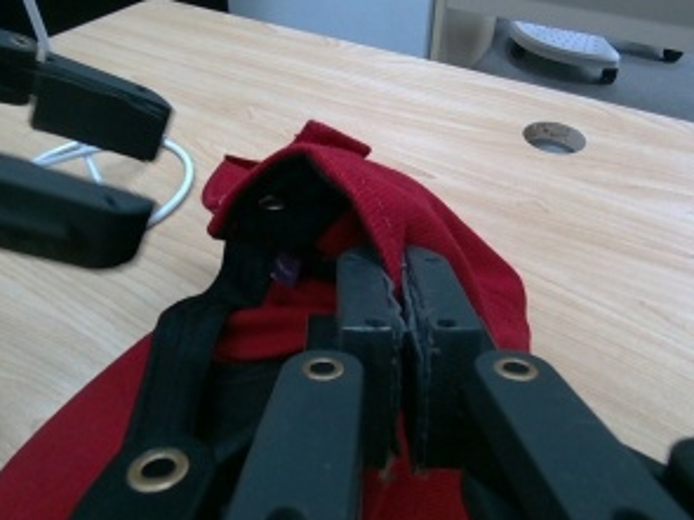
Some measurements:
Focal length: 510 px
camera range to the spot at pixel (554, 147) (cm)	40.5
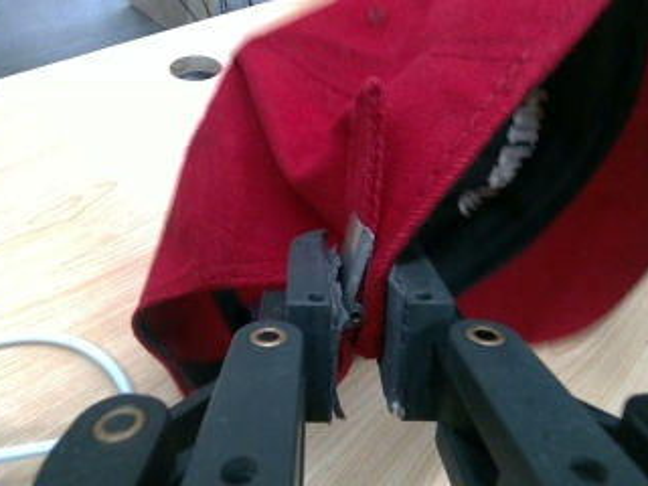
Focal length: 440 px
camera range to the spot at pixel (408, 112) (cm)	9.7
